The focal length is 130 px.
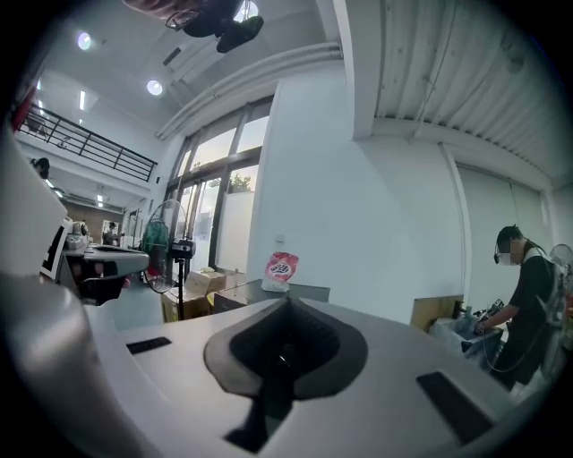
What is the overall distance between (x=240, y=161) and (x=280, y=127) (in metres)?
0.952

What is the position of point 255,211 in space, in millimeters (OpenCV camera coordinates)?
(-398, -212, 1583)

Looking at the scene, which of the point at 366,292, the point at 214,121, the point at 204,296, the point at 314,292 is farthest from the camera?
the point at 214,121

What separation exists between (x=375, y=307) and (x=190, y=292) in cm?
206.2

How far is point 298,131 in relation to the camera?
61.91 inches

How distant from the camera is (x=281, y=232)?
4.703 ft

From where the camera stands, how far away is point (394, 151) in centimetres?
113.8

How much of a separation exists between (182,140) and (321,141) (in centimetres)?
488.4

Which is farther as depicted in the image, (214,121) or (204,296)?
(214,121)

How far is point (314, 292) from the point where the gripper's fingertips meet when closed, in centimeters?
85.5

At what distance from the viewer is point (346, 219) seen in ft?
4.026

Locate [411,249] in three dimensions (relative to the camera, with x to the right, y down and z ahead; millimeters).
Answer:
(1131, 185, 980)

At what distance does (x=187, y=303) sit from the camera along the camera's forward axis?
1141 millimetres

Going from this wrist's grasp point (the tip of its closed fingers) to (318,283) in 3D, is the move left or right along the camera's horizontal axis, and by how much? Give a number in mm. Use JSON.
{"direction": "right", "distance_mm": 291}

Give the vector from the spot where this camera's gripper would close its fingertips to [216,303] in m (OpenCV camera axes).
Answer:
(-0.401, 0.368, 0.541)

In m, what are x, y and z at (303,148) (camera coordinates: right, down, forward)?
(0.187, -0.985, 1.499)

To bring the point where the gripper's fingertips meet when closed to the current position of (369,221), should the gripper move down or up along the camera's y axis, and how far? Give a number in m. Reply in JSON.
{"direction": "up", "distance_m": 0.126}

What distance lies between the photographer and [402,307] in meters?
0.917

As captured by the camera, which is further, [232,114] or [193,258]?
[232,114]

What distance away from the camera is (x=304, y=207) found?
1.387 m

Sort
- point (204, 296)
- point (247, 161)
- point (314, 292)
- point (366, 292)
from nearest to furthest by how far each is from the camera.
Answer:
point (314, 292), point (366, 292), point (204, 296), point (247, 161)

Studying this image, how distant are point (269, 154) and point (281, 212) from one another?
865mm

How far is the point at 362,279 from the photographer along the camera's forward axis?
1097 mm

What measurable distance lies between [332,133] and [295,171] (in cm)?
68.0

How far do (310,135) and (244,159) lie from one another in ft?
4.080

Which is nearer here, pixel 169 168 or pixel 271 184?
pixel 271 184

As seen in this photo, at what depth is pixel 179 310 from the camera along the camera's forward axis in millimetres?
897
